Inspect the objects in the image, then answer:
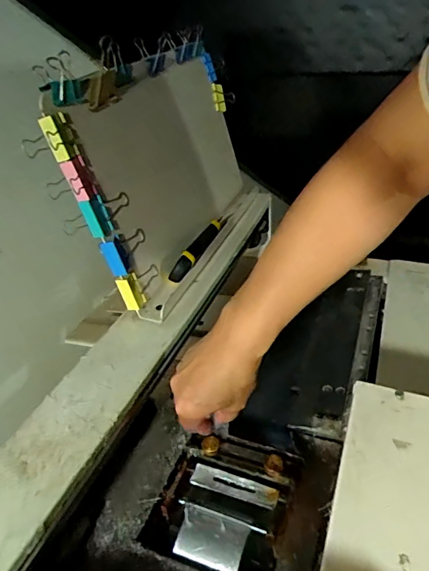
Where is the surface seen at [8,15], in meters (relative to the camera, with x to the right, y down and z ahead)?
(-0.294, -0.386, 0.621)

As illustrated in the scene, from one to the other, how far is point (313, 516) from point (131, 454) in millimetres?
199

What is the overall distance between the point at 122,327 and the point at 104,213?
131mm

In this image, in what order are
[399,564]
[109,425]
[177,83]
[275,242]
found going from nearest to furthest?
[399,564] < [275,242] < [109,425] < [177,83]

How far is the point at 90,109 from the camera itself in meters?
0.455

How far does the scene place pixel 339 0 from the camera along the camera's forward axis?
63.3 centimetres

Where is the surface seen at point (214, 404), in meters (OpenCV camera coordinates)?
(0.000, 0.104, 0.378)

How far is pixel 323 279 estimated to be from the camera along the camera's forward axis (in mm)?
348

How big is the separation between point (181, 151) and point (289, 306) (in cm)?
38.8

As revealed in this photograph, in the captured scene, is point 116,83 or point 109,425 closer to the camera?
point 109,425

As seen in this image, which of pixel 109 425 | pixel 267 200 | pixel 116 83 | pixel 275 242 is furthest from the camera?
pixel 267 200

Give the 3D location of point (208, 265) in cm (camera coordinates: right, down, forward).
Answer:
(-0.8, -2.7, 58.6)

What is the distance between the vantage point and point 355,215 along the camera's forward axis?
1.054ft

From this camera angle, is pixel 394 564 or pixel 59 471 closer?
pixel 394 564

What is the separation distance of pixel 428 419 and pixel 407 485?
0.067 meters

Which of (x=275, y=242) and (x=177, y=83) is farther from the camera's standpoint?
(x=177, y=83)

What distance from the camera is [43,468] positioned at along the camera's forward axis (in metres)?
0.351

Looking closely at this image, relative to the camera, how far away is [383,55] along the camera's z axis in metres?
0.624

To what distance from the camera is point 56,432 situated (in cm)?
38.1

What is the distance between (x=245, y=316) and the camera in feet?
1.180

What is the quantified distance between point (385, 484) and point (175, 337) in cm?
24.7

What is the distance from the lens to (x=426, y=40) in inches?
25.88

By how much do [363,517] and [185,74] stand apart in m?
0.584
